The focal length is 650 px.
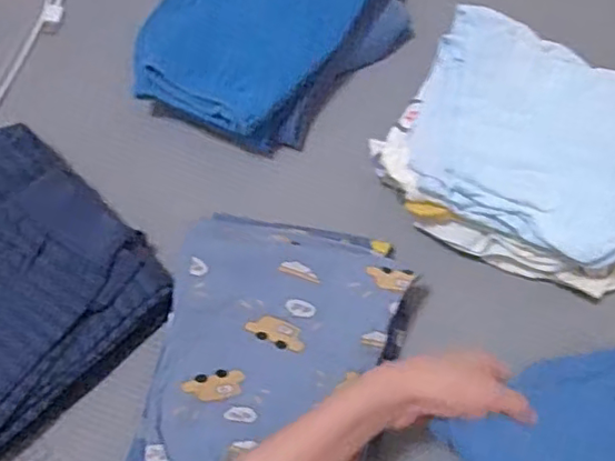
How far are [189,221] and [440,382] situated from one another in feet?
1.26

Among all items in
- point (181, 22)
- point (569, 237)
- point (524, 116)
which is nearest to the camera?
point (569, 237)

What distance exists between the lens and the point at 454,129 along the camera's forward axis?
0.58 metres

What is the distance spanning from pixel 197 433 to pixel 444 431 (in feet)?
0.61

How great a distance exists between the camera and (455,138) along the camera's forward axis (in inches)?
22.51

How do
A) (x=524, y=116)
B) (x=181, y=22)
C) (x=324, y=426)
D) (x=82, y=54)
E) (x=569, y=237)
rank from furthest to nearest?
(x=82, y=54) > (x=181, y=22) > (x=524, y=116) > (x=569, y=237) > (x=324, y=426)

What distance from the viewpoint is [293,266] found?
52.7cm

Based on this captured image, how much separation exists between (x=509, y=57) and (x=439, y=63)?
64 millimetres

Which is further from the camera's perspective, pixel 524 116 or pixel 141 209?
pixel 141 209

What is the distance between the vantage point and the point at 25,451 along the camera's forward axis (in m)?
0.56

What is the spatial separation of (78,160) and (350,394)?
0.43 m

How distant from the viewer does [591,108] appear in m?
0.57

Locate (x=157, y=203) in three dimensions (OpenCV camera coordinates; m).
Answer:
(-0.152, -0.026, 0.693)

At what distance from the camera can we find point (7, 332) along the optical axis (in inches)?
21.61

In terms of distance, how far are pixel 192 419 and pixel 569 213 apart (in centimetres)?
34.9

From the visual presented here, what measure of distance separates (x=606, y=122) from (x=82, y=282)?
47.3 centimetres

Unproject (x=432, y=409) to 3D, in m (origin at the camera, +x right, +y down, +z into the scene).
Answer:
(0.079, 0.114, 0.399)

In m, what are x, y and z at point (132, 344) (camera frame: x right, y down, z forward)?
(-0.150, 0.101, 0.579)

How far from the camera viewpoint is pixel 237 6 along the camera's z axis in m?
0.64

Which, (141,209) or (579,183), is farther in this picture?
(141,209)

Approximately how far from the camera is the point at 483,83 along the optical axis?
1.914ft

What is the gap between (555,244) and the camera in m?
0.52

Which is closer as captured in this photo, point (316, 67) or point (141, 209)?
point (316, 67)
